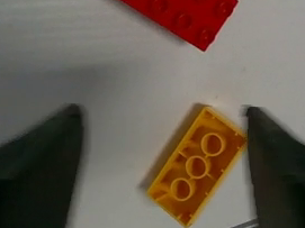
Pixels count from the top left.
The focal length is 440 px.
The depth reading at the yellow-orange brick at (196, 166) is 26 cm.
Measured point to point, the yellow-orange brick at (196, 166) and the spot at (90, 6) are 11 cm apart.
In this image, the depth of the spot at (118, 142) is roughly 25 cm.
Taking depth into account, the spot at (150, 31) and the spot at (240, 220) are 18 cm apart.
